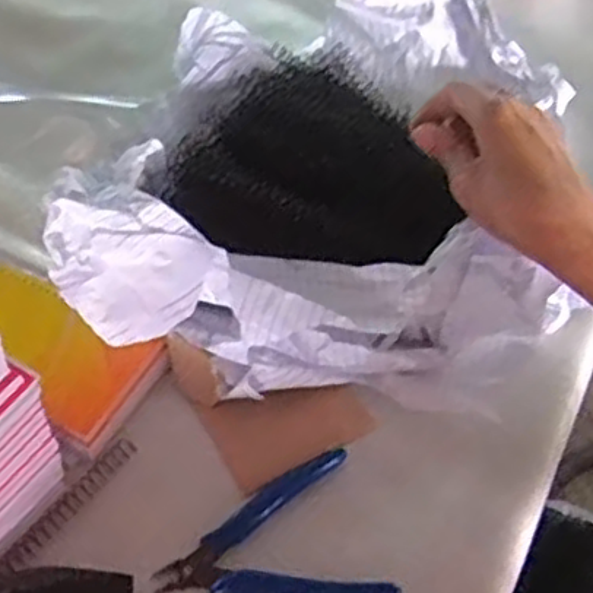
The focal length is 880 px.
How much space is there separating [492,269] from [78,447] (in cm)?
26.0

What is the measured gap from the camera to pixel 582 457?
1289mm

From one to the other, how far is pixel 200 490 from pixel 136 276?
130mm

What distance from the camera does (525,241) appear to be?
0.446m

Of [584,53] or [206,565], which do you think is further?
[584,53]

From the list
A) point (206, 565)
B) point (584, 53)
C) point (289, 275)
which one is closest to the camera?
point (206, 565)

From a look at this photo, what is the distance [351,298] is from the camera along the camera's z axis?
1.644 feet

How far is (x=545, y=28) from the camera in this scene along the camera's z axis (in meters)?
0.784

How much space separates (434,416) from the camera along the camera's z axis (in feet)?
1.736

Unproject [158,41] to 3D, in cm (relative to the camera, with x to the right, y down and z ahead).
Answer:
(-12.5, -23.2, 78.5)

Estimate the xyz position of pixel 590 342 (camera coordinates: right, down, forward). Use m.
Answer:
(0.182, 0.028, 0.554)

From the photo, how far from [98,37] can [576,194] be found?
0.513m

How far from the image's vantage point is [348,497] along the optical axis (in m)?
0.492

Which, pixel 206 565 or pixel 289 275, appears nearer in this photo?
pixel 206 565

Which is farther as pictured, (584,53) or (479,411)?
(584,53)

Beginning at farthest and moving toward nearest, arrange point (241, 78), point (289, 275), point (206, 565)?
point (241, 78) > point (289, 275) > point (206, 565)

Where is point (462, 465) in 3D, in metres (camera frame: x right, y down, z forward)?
(0.095, 0.096, 0.514)

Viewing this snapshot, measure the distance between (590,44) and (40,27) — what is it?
500mm

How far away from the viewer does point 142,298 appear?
1.625 ft

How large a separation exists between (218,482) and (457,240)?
197 mm

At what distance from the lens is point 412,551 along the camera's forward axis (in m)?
0.472

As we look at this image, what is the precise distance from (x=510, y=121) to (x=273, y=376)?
19.4 cm

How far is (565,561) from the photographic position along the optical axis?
38.32 inches
